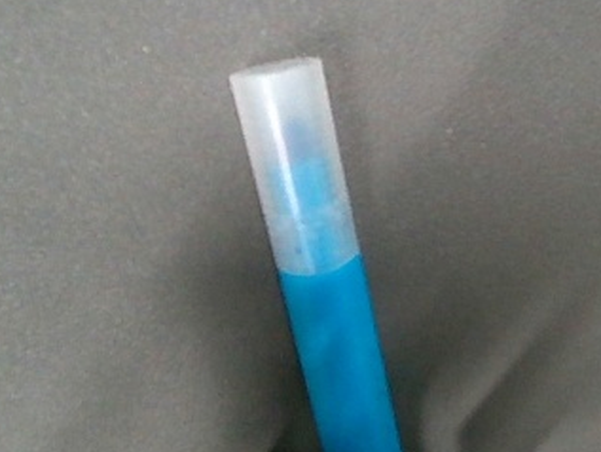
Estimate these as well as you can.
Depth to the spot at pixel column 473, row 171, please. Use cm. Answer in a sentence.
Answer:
The distance between the lens and the spot at pixel column 473, row 171 is 13.6 cm.
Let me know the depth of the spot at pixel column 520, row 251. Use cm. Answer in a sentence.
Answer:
The estimated depth of the spot at pixel column 520, row 251 from the camera is 14.1 cm.
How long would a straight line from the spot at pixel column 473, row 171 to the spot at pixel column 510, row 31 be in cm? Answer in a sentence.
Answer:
Measured point to point, the spot at pixel column 473, row 171 and the spot at pixel column 510, row 31 are 2.6 cm apart.
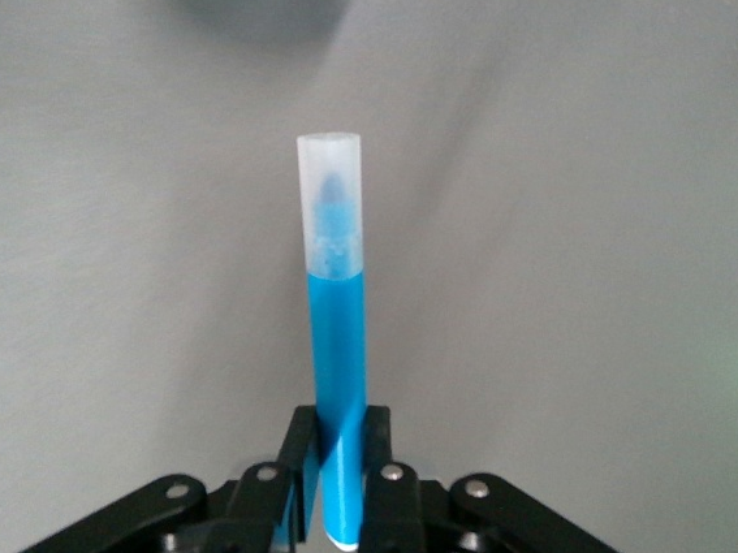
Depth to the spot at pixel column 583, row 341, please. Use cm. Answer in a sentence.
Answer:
The distance between the lens and the spot at pixel column 583, row 341 is 37.8 cm.
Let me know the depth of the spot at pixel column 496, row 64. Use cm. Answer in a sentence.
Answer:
The estimated depth of the spot at pixel column 496, row 64 from the camera is 27.3 cm.
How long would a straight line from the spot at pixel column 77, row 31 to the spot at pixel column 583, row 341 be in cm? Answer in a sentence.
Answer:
Measured point to point, the spot at pixel column 77, row 31 and the spot at pixel column 583, row 341 are 36.7 cm apart.
